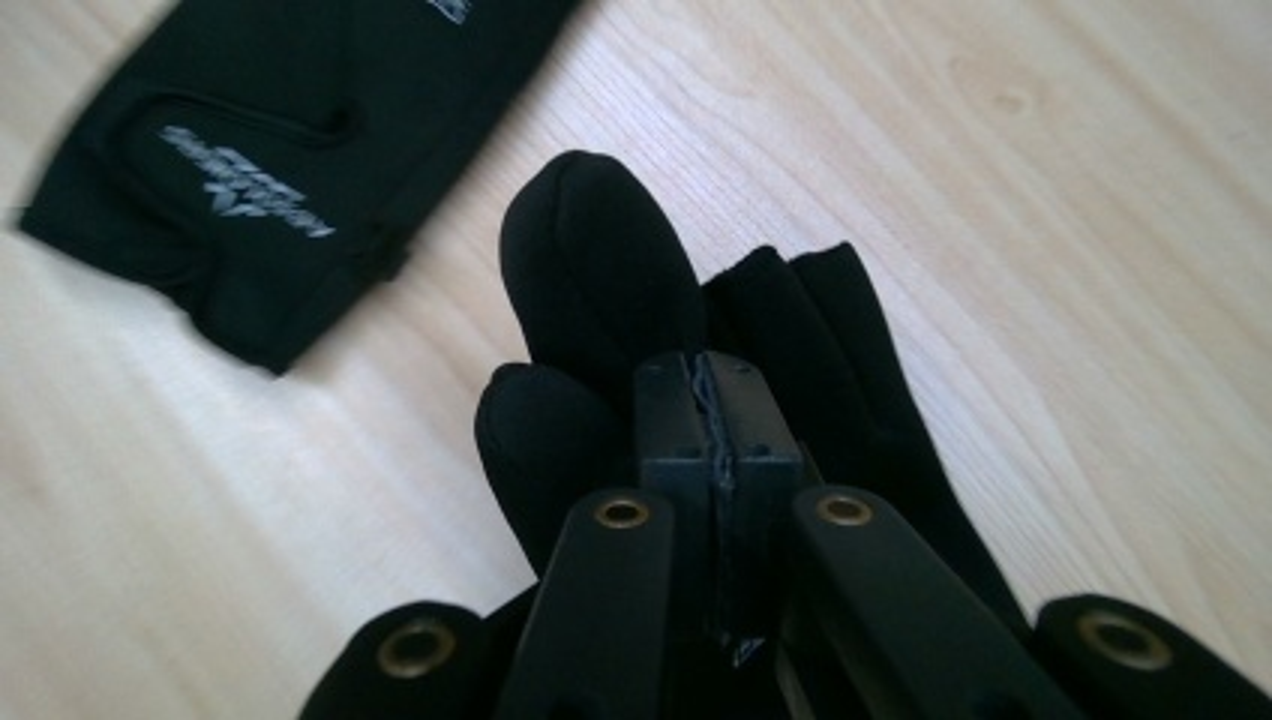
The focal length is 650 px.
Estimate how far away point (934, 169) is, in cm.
20.8
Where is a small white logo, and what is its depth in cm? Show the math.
Pixel: (250, 196)
Edge pixels: (226, 215), (257, 167)
Span in the image = √((257 − 226)² + (215 − 167)²) = 57 px
Real span ≈ 1.6 cm
Distance from the camera = focal length × real span / span in the image = 650 × 1.6 / 57 = 18.2 cm
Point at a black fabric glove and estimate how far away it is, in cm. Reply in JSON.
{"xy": [271, 142], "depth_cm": 18.3}
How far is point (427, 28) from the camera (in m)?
0.190
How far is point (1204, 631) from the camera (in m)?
0.195
